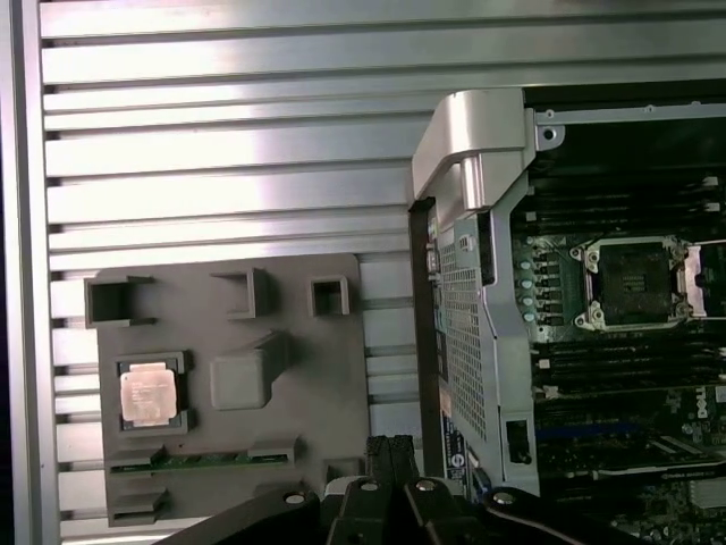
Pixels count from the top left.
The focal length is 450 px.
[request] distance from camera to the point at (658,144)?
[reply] 274 millimetres
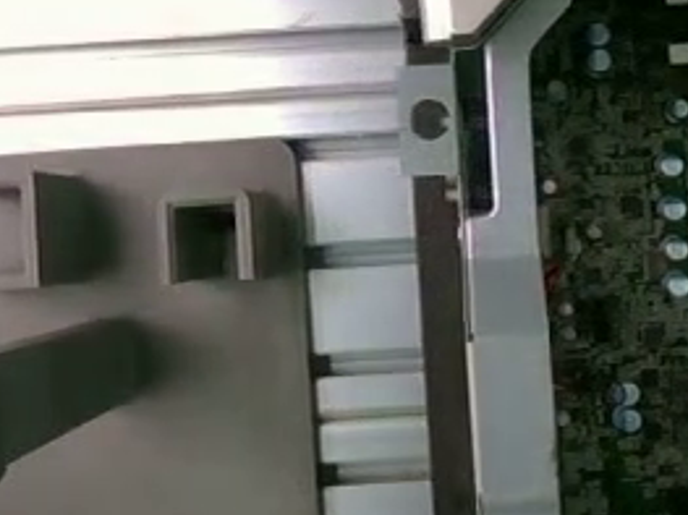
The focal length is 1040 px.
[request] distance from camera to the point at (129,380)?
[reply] 382 millimetres
